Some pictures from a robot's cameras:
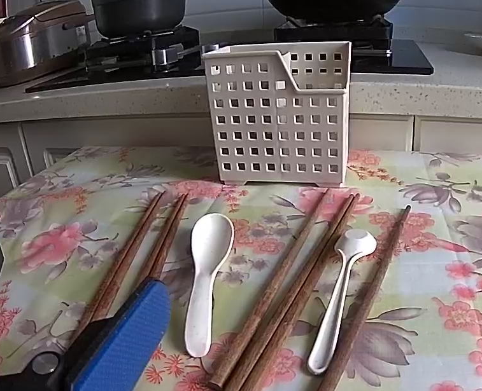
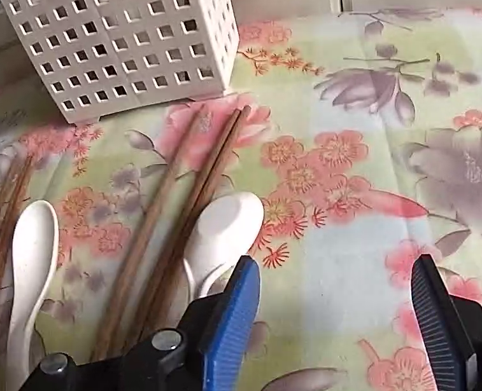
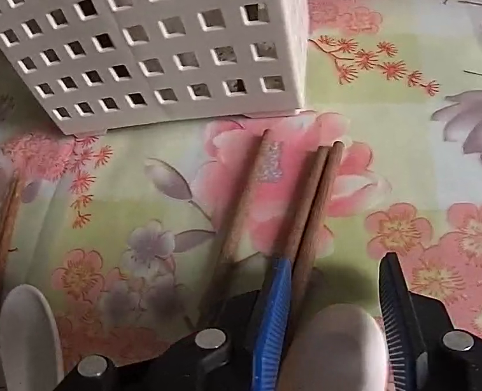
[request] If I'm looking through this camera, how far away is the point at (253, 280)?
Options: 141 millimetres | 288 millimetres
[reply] 141 millimetres
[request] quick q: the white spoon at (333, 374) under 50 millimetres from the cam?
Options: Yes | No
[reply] No
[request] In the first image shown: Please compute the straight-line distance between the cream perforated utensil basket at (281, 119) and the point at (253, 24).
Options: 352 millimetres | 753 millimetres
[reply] 753 millimetres
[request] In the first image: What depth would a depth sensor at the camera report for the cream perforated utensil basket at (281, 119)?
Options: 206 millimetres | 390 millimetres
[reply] 390 millimetres
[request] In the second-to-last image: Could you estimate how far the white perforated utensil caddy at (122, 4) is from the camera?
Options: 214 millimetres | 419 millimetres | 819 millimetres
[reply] 214 millimetres
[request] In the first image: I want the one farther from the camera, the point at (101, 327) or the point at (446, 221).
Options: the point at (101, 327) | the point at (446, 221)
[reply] the point at (446, 221)
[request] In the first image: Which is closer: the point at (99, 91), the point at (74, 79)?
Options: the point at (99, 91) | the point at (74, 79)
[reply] the point at (99, 91)
